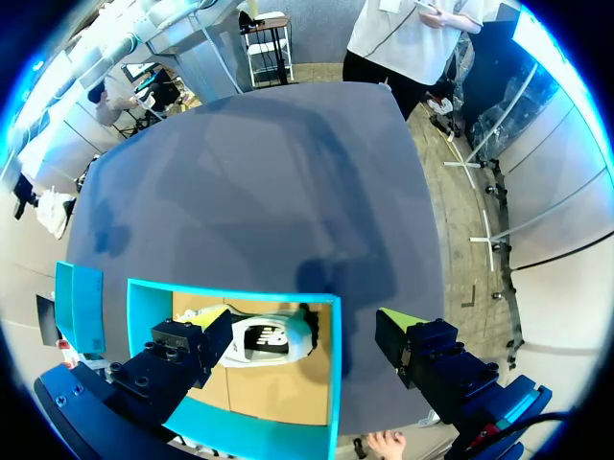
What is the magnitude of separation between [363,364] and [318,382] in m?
0.094

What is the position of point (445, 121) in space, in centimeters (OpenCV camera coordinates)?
(128.9, -104.3, 131.2)

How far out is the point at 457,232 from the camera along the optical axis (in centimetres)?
111.9

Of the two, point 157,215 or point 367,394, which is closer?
point 367,394

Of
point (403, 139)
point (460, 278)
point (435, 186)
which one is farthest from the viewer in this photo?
point (435, 186)

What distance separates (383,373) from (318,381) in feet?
0.417

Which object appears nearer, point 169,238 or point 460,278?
point 169,238

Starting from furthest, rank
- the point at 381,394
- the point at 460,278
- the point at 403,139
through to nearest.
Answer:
the point at 460,278
the point at 403,139
the point at 381,394

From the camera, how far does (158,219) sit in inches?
17.90

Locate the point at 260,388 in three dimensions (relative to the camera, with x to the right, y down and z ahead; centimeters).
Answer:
(-9.1, 31.3, 31.7)

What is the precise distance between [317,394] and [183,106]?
285.7cm

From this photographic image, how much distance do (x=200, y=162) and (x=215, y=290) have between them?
0.411 m

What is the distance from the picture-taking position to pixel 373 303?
0.351m

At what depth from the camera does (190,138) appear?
530 mm

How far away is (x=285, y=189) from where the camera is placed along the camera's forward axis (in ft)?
1.425

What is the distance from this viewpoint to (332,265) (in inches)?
14.92

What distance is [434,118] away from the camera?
136.5 centimetres

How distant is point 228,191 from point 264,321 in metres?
0.313

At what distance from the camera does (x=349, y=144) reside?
454 mm

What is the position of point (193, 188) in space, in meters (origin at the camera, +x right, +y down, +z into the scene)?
(-0.295, -0.122, 0.467)

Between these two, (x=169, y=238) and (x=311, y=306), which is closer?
(x=311, y=306)

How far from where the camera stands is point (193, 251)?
416 mm

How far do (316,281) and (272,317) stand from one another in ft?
0.382
